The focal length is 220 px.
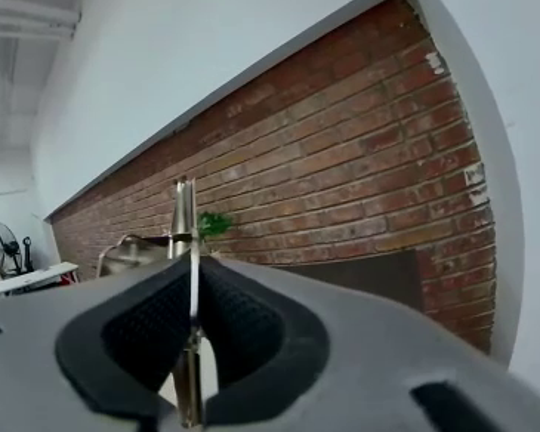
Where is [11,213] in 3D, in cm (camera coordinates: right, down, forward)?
(-479.3, 40.4, 254.2)

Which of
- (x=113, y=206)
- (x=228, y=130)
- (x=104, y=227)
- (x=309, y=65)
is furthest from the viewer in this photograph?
(x=104, y=227)

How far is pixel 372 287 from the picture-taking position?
0.60 m

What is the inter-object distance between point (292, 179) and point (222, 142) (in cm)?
31.5

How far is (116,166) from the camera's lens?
112.2cm

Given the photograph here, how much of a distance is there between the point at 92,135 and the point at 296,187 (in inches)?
54.12

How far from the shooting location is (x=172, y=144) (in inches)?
38.25

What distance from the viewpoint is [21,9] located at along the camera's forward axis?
0.43 metres

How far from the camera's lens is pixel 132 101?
0.83 m

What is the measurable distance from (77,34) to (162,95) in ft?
4.60

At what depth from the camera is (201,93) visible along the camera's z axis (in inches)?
25.94

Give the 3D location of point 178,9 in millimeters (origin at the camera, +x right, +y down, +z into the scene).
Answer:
(-304, -779, 560)

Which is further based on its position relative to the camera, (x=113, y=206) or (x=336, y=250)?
(x=113, y=206)

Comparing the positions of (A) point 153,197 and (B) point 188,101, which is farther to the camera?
(A) point 153,197

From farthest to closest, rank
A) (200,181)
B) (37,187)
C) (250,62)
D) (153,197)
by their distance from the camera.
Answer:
(37,187)
(153,197)
(200,181)
(250,62)

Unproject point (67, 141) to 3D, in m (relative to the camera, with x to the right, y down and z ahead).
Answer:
(-1.821, -0.580, 1.398)

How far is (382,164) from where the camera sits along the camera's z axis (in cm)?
64.6

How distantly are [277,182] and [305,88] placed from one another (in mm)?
333

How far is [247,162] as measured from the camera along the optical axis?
0.83 m

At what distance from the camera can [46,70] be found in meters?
1.34

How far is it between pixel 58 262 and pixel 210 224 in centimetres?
470.2

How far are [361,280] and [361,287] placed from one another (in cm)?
3.4
